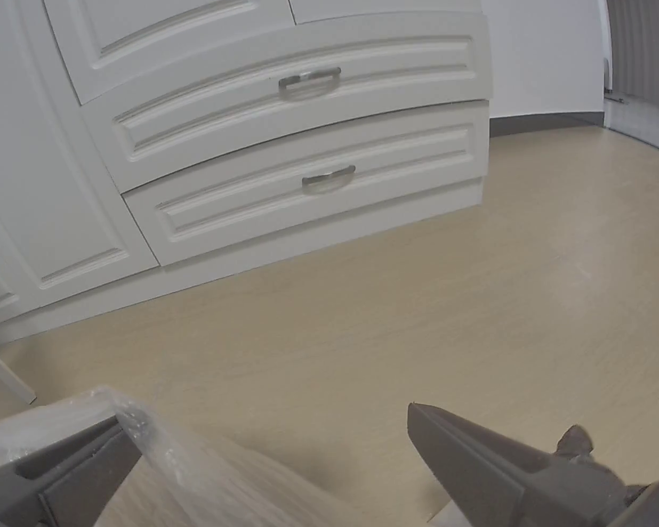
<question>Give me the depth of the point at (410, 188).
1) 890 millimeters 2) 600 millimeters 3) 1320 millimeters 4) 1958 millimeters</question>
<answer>2) 600 millimeters</answer>
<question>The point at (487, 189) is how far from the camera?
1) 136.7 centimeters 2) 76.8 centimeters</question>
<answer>2) 76.8 centimeters</answer>
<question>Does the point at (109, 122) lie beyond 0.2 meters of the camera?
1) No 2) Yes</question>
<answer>2) Yes</answer>
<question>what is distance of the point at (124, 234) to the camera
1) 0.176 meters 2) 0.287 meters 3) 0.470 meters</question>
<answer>3) 0.470 meters</answer>
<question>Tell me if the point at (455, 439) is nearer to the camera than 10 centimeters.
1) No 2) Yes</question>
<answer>2) Yes</answer>
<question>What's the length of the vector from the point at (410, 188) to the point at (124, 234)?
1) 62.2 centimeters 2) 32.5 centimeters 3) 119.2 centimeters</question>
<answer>1) 62.2 centimeters</answer>
